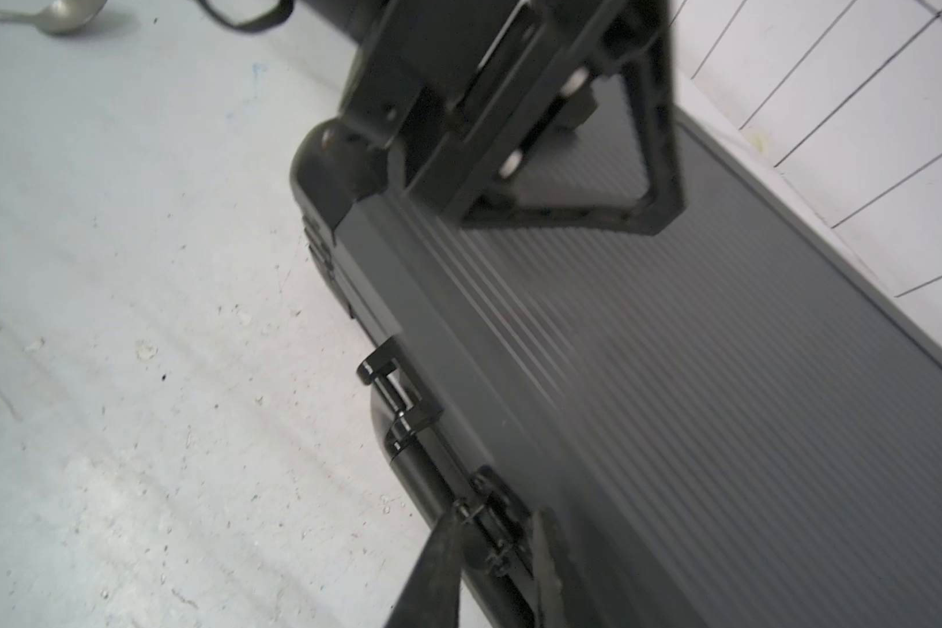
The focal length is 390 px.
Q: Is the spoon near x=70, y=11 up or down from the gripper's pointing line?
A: up
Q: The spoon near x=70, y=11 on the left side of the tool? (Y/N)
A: Y
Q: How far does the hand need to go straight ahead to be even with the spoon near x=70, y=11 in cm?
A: 26.9 cm
